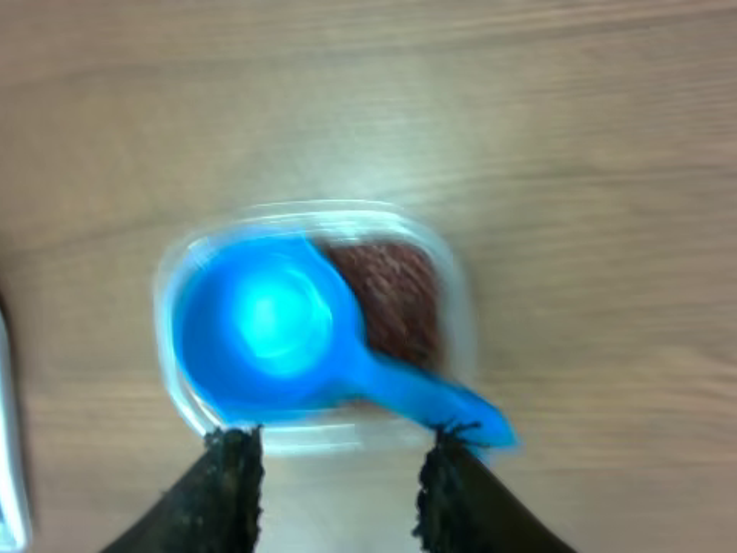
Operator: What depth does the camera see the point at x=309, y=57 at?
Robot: 31.8 cm
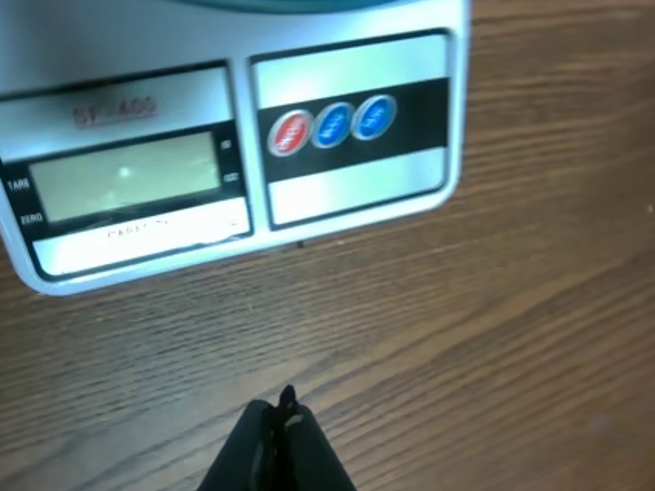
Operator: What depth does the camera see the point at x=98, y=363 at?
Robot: 17.4 cm
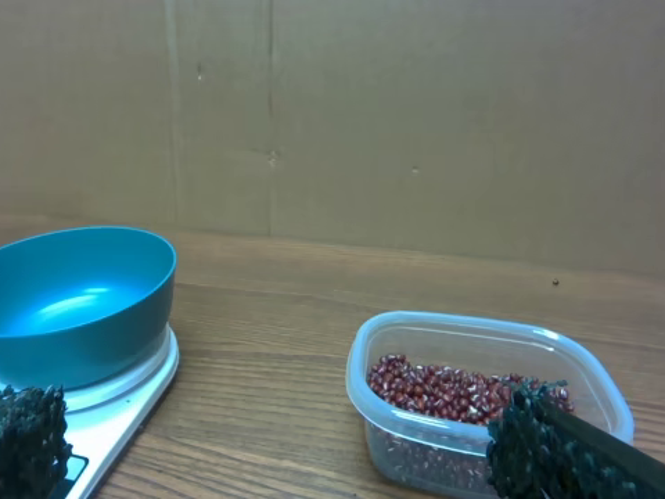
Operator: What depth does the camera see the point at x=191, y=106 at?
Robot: 59.7 cm
